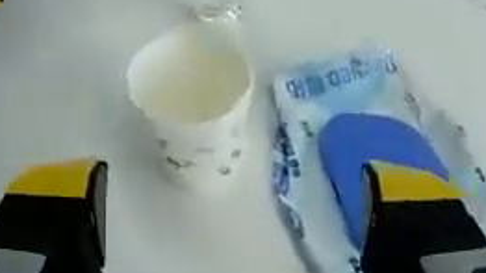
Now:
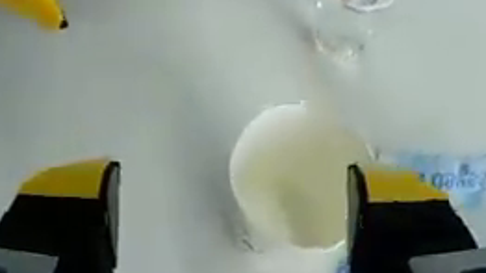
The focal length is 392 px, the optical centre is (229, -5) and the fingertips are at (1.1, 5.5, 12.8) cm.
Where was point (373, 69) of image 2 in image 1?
[255, 18]
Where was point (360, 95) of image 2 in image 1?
[247, 39]
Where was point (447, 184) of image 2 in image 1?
[345, 79]
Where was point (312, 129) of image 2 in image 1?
[197, 61]
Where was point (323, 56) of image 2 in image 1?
[209, 23]
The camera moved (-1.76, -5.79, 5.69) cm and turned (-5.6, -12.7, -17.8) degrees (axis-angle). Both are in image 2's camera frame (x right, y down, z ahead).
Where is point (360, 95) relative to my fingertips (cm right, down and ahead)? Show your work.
Match in image 1: (247, 39)
Lens distortion: too large to triangulate
Depth by eye ~ 29.3 cm
Right of the camera ~ 10.4 cm
Down from the camera ~ 8.0 cm
From the fingertips = (right, down, depth) - fingertips = (10.4, 8.0, 29.3) - (1.1, 5.5, 12.8) = (9.3, 2.5, 16.5) cm
Between the fingers? no
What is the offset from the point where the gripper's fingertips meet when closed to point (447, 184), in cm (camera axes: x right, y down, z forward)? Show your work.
Match in image 1: (345, 79)
Lens distortion: too large to triangulate
Depth by eye ~ 20.8 cm
Right of the camera ~ 14.5 cm
Down from the camera ~ 12.6 cm
From the fingertips = (right, down, depth) - fingertips = (14.5, 12.6, 20.8) - (1.1, 5.5, 12.8) = (13.4, 7.1, 8.0) cm
Between the fingers? no
